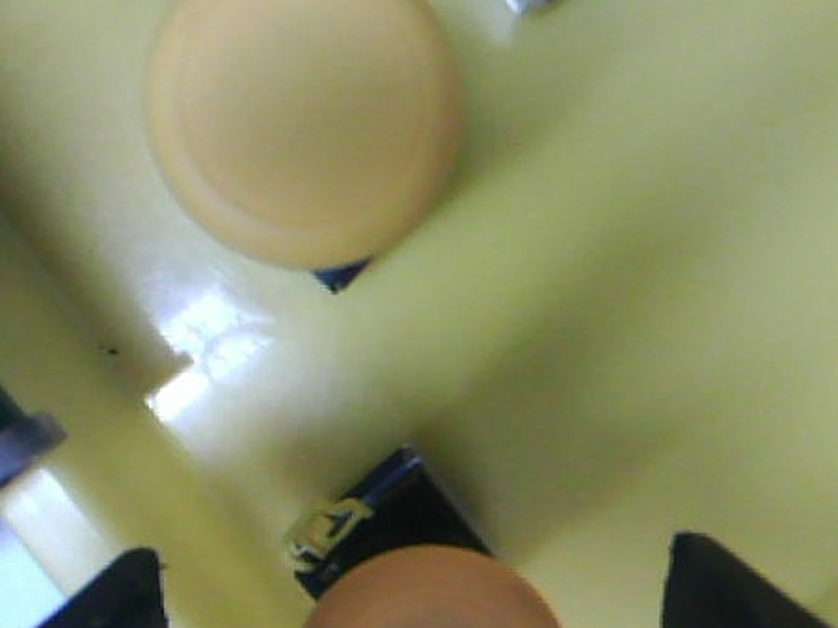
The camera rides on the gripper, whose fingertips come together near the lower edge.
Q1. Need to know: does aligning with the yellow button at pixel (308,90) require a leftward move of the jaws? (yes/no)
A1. Yes

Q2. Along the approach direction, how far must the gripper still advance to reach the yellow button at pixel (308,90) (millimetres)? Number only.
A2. 22

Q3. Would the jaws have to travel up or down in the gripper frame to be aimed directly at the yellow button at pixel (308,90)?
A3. up

